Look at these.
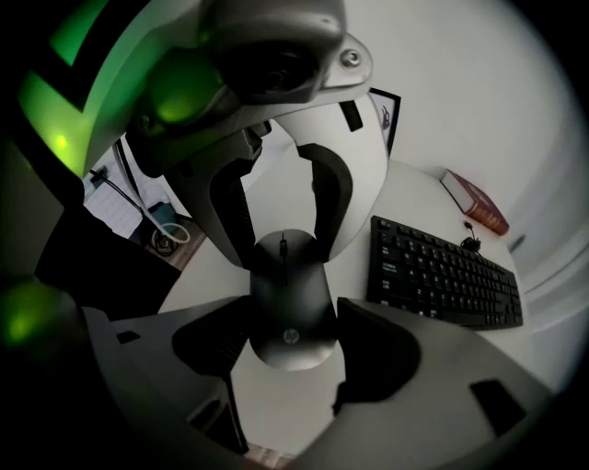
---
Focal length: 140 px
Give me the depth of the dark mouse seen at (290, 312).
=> 7.0 centimeters, roughly.
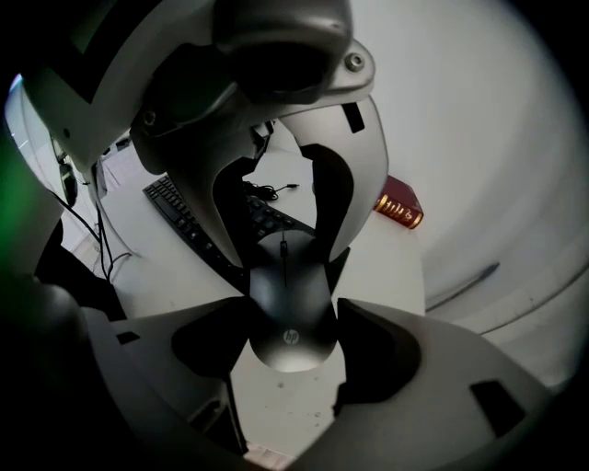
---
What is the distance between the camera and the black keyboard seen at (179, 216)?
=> Depth: 17.4 centimeters.
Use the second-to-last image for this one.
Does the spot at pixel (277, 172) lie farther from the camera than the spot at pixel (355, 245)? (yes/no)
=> yes
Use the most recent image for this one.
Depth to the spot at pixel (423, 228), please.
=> The camera is 41.5 centimeters from the spot at pixel (423, 228).
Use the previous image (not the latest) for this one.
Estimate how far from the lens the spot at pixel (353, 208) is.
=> The spot at pixel (353, 208) sits about 8.8 centimeters away.
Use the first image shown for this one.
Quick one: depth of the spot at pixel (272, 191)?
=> Approximately 23.0 centimeters.
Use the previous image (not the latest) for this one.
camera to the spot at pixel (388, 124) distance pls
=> Maybe 27.4 centimeters.
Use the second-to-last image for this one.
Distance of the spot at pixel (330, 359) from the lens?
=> The spot at pixel (330, 359) sits about 9.0 centimeters away.
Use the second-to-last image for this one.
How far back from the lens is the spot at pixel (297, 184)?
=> 24.4 centimeters from the camera.
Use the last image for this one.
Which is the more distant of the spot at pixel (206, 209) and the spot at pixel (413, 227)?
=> Probably the spot at pixel (413, 227).
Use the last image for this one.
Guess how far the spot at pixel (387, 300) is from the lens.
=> 16.3 centimeters or so.
